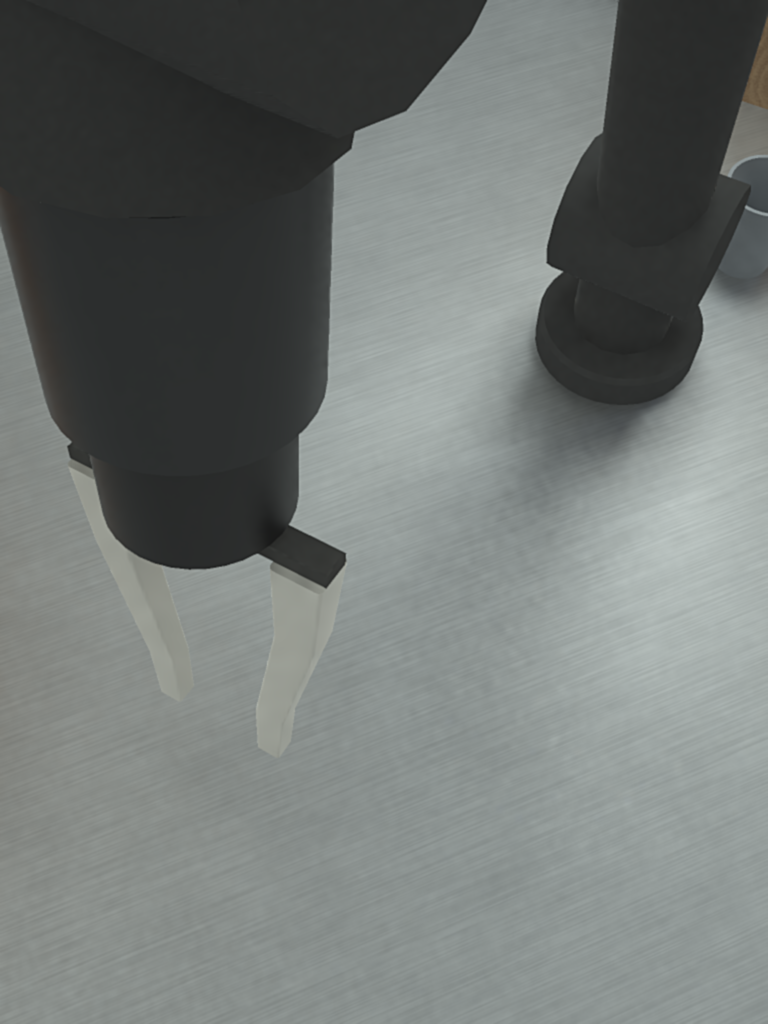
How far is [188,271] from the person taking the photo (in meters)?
0.19

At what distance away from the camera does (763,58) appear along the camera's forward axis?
3.110 ft

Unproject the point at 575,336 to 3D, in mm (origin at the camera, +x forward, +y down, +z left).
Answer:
(819, -145, -158)

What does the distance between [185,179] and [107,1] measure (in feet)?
0.12

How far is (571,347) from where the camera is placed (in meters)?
0.81

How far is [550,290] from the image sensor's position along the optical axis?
843 mm

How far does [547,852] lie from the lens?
2.172 ft

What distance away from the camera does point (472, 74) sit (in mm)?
1024

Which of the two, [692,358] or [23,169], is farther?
[692,358]

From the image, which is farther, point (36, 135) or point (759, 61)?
point (759, 61)

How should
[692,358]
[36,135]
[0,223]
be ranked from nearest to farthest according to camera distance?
[36,135]
[0,223]
[692,358]

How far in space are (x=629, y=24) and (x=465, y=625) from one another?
41.0cm

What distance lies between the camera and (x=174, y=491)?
0.793 ft

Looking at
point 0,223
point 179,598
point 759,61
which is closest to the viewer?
point 0,223

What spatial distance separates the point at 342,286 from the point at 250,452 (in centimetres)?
69.4

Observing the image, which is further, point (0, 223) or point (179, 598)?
point (179, 598)

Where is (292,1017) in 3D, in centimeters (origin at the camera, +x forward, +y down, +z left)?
(62.0, 31.6, 5.7)

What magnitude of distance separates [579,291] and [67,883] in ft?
1.91

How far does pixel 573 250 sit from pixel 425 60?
1.909 ft

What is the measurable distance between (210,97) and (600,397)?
0.69 metres

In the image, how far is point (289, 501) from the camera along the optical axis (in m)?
0.27

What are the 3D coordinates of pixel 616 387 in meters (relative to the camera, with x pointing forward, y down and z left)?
(0.802, -0.101, -0.188)

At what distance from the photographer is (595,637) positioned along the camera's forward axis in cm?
73.2
